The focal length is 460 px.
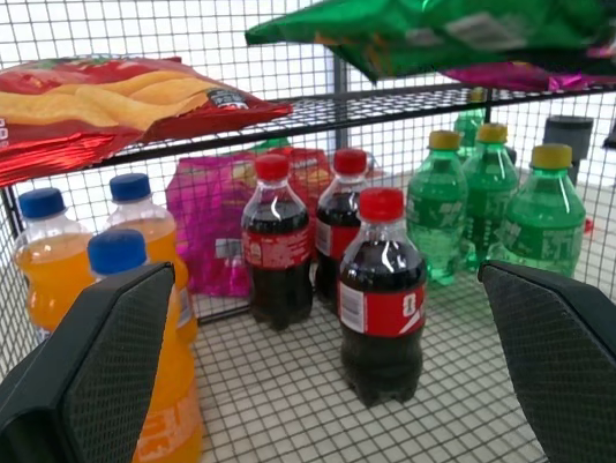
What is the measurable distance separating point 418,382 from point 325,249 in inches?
5.30

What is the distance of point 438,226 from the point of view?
44.0 centimetres

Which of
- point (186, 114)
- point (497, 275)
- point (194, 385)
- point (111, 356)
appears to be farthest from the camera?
point (194, 385)

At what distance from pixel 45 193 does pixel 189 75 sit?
0.500 feet

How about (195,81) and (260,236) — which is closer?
(195,81)

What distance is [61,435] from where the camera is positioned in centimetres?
5.7

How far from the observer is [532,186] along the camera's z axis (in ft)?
1.243

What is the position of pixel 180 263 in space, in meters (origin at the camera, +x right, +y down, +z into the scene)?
(-0.103, 0.026, 0.364)

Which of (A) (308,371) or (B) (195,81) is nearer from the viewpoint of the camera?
(B) (195,81)

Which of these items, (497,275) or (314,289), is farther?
(314,289)

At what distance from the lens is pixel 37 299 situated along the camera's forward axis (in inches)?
11.89

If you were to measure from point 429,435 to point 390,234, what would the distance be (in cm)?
13.6

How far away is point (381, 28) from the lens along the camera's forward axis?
0.507 ft

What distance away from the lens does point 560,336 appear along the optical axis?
76 mm

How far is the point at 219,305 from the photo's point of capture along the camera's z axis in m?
0.454

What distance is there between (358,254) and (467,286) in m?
0.218

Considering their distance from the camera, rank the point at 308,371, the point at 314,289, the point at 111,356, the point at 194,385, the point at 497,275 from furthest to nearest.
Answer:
the point at 314,289, the point at 308,371, the point at 194,385, the point at 497,275, the point at 111,356

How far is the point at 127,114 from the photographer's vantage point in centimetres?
18.7

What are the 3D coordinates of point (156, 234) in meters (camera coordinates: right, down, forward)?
(-0.109, 0.003, 0.322)

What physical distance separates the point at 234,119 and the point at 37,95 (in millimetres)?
83

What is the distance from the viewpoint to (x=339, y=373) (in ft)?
1.190

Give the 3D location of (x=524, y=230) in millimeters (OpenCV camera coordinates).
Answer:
(178, -1, 380)

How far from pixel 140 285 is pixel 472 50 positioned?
14.6 cm
